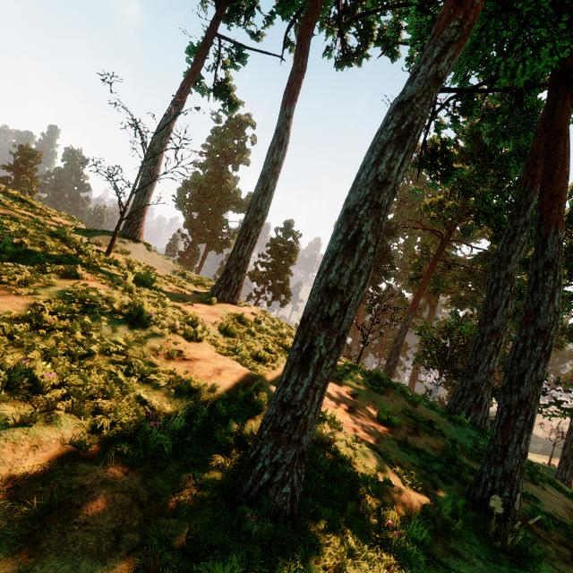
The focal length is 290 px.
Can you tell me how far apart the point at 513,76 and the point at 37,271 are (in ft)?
36.2

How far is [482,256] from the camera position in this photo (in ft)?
128

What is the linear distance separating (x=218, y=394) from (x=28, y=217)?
1023cm

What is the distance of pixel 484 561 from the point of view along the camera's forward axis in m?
4.00

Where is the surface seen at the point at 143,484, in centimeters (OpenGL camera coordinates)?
(-155, -216, -312)

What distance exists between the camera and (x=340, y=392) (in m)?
9.73

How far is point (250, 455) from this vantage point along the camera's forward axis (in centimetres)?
347

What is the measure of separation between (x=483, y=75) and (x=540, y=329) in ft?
34.9

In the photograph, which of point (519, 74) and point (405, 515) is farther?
point (519, 74)

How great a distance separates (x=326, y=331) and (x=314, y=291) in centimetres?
50

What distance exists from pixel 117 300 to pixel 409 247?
60.8 m

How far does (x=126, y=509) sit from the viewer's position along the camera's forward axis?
9.20ft

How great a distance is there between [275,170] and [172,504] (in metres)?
13.7

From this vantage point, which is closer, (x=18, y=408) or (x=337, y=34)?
(x=18, y=408)

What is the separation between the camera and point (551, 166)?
241 inches

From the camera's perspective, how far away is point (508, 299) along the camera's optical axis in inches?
483

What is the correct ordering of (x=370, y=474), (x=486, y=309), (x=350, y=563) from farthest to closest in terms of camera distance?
(x=486, y=309) > (x=370, y=474) > (x=350, y=563)

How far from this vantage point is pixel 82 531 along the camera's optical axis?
98.3 inches

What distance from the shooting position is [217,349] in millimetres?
6941

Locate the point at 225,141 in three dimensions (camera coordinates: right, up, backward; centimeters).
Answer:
(-1149, 2710, -5369)

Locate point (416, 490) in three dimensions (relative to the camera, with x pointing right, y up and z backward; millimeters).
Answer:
(2421, -3785, -5324)

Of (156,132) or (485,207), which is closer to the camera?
(156,132)

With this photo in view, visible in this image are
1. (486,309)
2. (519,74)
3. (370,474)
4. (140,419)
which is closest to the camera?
(140,419)
